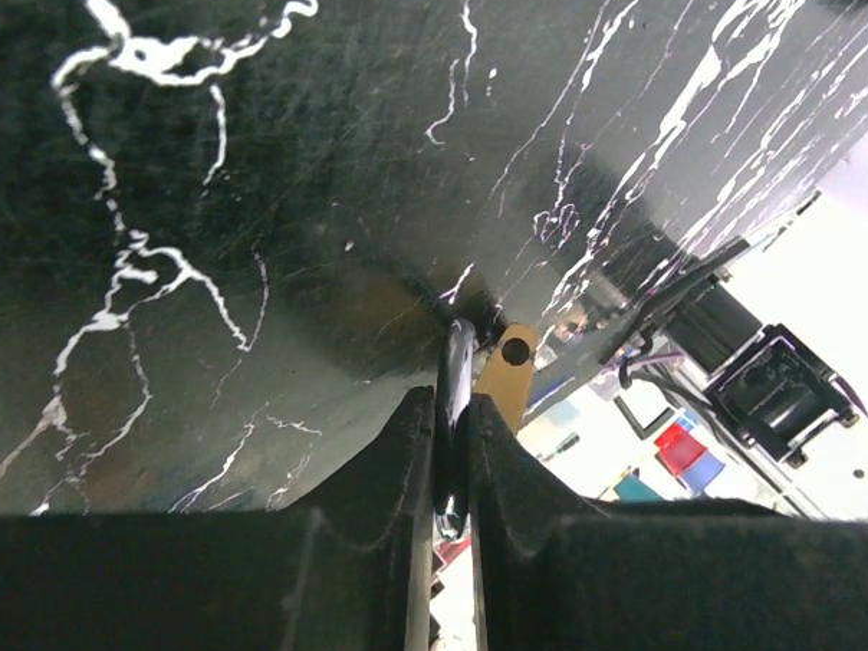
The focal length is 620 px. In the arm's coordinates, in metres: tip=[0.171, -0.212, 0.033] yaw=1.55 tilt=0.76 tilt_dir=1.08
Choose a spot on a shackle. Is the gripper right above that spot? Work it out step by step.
Shackle: pixel (456, 367)
Going straight down, the gripper lands at: (392, 335)
Error right in the image ≈ 0.004 m
Error up in the image ≈ 0.012 m, ignoring height (the point only appears below the landing spot because of the viewpoint)
Image right, in the arm's axes = (cos(yaw), sin(yaw)) = (cos(1.55), sin(1.55)) = (0.021, 1.000)
Image up, in the arm's axes = (-sin(yaw), cos(yaw)) = (-1.000, 0.021)
Move = error right × image right + error up × image up = 0.004 × (0.021, 1.000) + 0.012 × (-1.000, 0.021) = (-0.012, 0.004) m
Target = tip + move = (0.171, -0.212) + (-0.012, 0.004) = (0.159, -0.208) m
Length of the move = √((-0.012)² + 0.004²) = 0.013 m
Lined up (within 0.02 m)? 0.013 < 0.02, so yes
